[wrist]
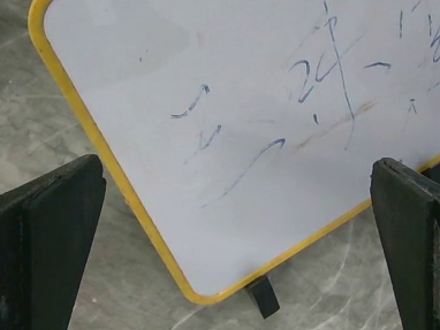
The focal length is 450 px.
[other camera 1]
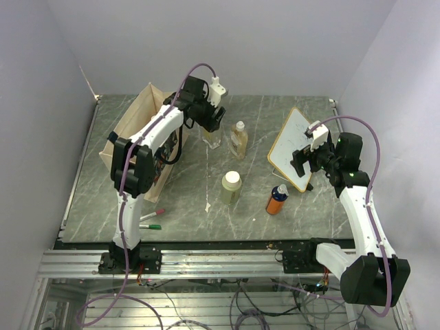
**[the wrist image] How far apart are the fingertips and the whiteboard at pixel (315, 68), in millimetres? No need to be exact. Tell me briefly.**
Distance from the claw tips to the whiteboard at pixel (315, 68) is estimated at 124 mm.

